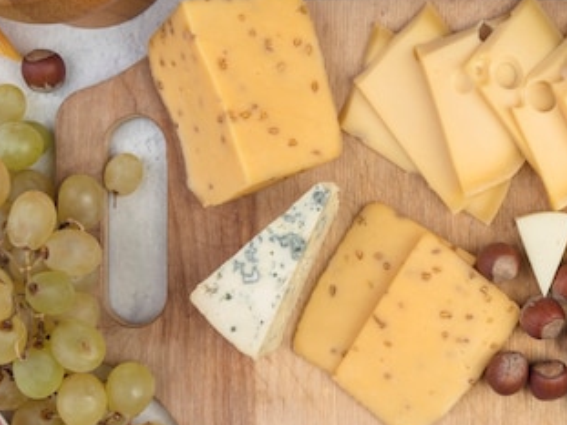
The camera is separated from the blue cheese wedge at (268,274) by 73.5 cm.
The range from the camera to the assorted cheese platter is 75.5 cm.
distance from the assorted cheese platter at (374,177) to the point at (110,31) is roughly 14.0 cm
